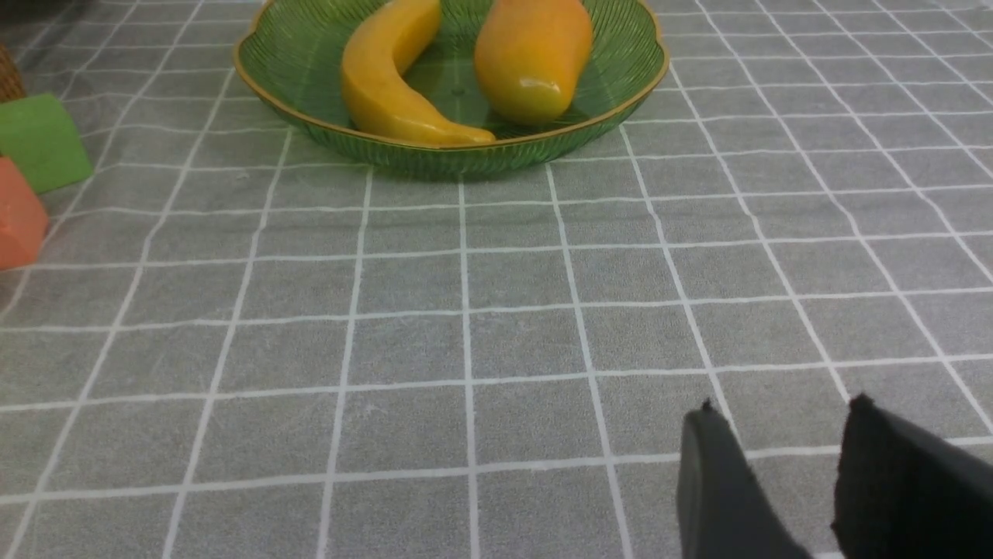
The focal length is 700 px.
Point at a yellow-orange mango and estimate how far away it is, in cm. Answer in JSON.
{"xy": [536, 33], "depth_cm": 37.6}
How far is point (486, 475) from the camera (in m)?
0.240
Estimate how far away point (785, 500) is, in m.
0.234
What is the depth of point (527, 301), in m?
0.302
